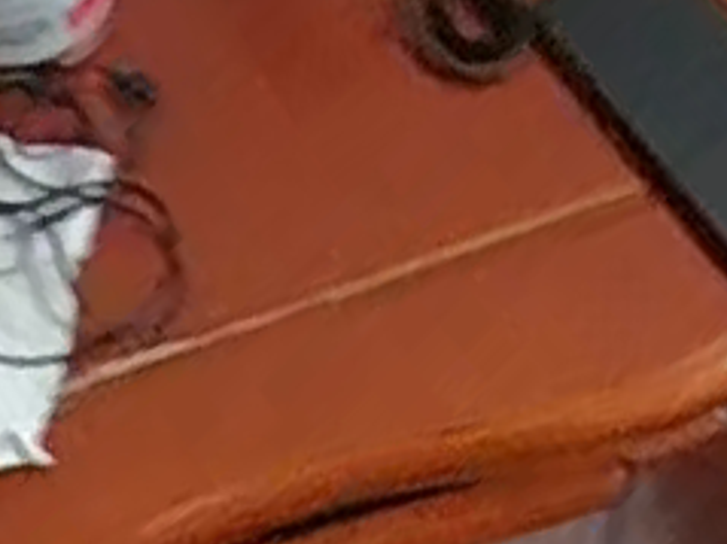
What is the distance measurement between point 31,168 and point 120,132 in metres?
0.051

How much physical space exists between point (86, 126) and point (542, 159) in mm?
214

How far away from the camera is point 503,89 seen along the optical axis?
0.799 metres

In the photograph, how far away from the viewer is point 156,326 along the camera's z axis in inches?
28.09

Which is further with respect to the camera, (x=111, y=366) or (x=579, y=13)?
(x=579, y=13)

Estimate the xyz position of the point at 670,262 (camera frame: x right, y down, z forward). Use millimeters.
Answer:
(130, -4, 716)

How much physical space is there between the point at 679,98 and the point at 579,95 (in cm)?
12.6

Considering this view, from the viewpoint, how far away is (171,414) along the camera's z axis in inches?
28.46

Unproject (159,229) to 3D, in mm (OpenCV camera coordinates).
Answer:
(-87, -18, 716)

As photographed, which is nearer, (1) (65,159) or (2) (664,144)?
(1) (65,159)

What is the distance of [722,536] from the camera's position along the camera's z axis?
4.144ft

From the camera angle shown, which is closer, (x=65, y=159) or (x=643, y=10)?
(x=65, y=159)

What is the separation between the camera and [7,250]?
28.37 inches

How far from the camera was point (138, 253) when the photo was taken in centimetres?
71.2

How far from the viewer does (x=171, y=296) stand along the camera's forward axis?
0.715 metres

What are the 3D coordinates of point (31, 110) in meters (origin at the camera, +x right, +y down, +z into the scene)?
(-0.152, -0.074, 0.765)

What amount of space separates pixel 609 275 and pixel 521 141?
0.097 m

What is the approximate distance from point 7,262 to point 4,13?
10.8 cm

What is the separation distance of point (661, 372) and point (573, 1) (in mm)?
229

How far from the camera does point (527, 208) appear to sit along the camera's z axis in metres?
0.825

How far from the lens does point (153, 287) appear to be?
28.11 inches
